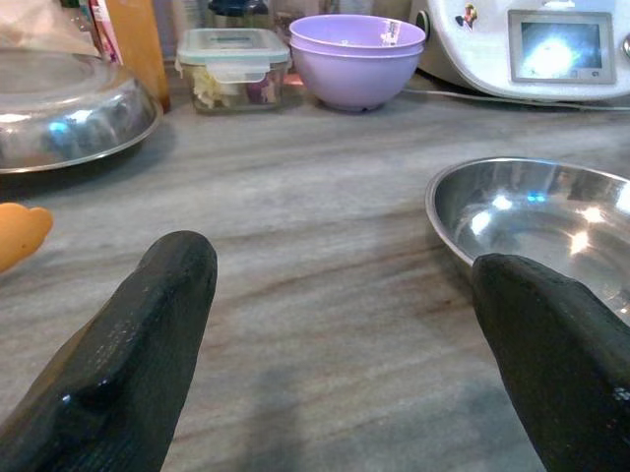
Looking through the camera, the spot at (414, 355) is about 17.0 cm away.
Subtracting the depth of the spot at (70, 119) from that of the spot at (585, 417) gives -20.1 cm.
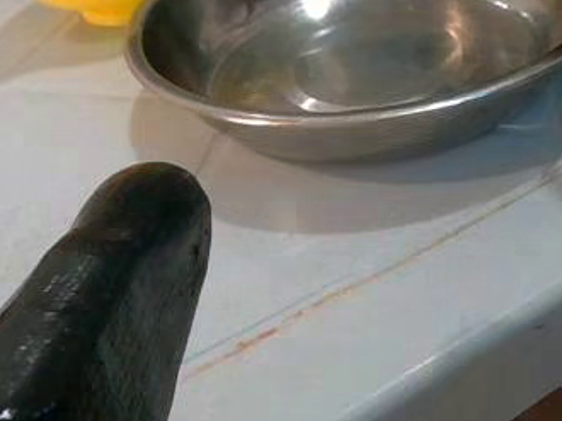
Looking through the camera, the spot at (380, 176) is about 19.8 cm away.
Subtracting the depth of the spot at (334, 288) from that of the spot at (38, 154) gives 8.2 cm.
